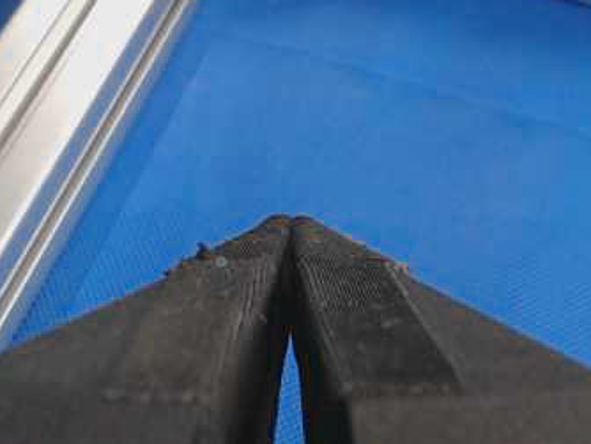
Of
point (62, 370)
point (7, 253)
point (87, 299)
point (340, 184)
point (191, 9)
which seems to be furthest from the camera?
point (191, 9)

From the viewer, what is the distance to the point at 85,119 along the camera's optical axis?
0.815ft

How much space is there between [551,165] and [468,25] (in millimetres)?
52

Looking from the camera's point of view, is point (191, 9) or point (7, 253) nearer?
point (7, 253)

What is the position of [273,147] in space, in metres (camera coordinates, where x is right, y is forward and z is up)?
(-0.006, 0.282, 0.019)

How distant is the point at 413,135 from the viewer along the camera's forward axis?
0.289 m

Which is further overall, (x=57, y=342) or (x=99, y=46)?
(x=99, y=46)

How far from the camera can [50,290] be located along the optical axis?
25.2cm

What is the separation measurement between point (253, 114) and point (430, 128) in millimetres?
46

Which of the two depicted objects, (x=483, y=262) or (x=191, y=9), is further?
(x=191, y=9)

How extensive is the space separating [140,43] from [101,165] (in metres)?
0.031

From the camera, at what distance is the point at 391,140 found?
0.941 ft

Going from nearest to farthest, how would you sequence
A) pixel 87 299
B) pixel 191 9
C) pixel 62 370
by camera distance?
pixel 62 370, pixel 87 299, pixel 191 9

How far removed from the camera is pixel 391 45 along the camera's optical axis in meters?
0.307

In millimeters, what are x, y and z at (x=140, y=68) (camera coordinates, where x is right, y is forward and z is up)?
(-39, 279, 38)

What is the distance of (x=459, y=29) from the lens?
1.025 ft

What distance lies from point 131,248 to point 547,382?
19.0 centimetres

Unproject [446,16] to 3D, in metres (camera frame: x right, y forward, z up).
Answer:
(0.042, 0.315, 0.057)

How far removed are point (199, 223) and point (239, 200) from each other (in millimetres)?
12

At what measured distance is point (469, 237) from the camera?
271mm

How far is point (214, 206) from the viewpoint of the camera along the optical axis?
0.887ft

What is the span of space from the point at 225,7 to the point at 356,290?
0.690ft

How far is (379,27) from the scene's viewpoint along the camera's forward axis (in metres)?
0.310
